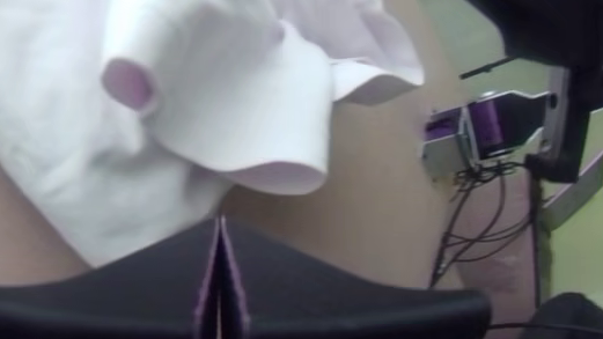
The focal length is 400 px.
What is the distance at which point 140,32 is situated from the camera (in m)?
0.117

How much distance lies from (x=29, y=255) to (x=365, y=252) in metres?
0.282

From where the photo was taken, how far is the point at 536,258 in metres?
0.868

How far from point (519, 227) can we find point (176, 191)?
941mm

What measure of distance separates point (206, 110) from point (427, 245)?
384 mm

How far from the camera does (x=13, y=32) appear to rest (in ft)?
0.425

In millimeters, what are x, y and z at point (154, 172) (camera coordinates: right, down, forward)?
(-61, 2, 160)

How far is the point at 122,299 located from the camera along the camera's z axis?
4.8cm

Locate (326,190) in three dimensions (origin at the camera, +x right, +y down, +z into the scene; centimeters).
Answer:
(2.2, 1.7, 33.4)

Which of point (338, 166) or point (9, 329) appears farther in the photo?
point (338, 166)

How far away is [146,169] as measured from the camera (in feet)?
0.514

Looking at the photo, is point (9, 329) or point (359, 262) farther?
point (359, 262)

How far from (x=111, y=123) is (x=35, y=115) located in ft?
0.107

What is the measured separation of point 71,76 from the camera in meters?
0.142

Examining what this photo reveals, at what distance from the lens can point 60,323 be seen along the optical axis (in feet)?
0.118

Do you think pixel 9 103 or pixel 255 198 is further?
pixel 255 198

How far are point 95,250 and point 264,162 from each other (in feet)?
0.265

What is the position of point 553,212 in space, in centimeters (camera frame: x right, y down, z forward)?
(76.8, 14.7, 102.3)

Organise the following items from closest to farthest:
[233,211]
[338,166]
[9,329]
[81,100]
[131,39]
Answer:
1. [9,329]
2. [131,39]
3. [81,100]
4. [233,211]
5. [338,166]

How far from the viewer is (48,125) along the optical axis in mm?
135

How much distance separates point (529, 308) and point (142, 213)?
106.0cm

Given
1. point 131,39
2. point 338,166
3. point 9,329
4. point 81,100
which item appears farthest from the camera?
point 338,166

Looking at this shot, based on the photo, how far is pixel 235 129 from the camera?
0.568 ft
